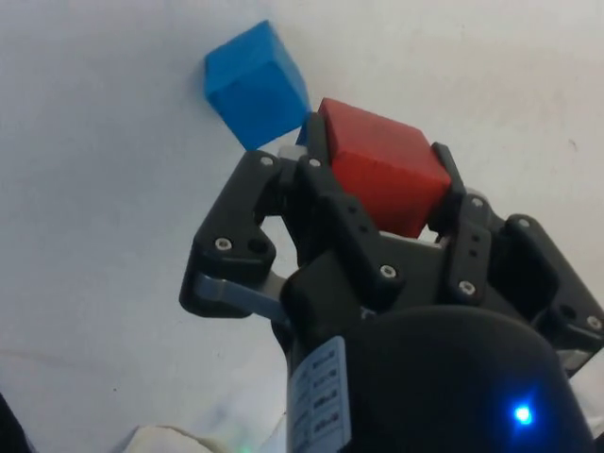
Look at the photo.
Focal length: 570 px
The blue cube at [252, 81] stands 52 mm high.
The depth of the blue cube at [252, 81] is 336 mm.
